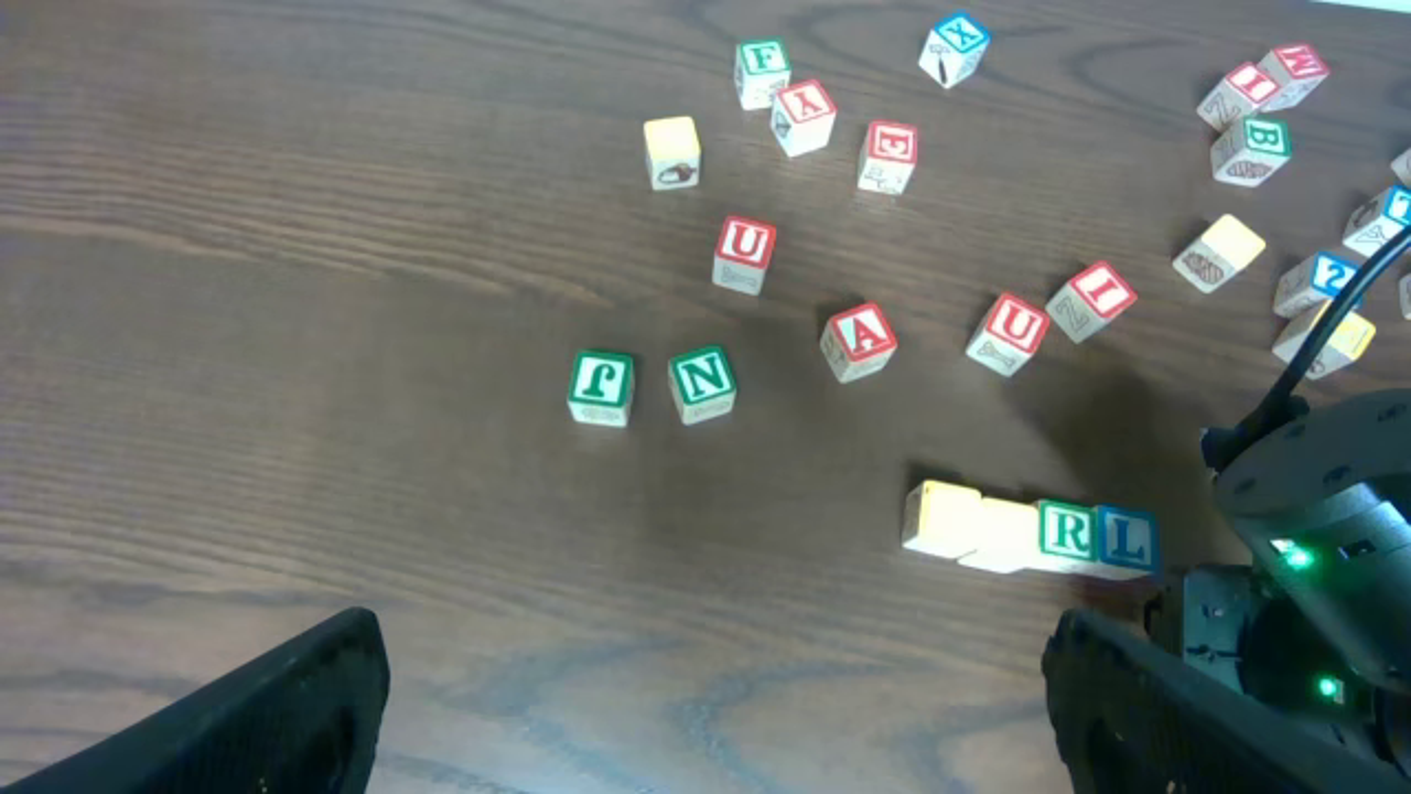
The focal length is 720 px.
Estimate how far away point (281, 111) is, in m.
0.47
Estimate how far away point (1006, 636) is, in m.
0.37
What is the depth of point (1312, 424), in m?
0.21
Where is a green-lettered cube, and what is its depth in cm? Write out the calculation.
Position in the image: (605, 373)
Edge pixels: (596, 422), (608, 350)
Span in pixels = sqrt((608 - 596)^2 + (422 - 350)^2) = 73 px
Actual span: about 3.9 cm
Depth = focal length * actual span / span in pixels = 720 * 3.9 / 73 = 38.5 cm
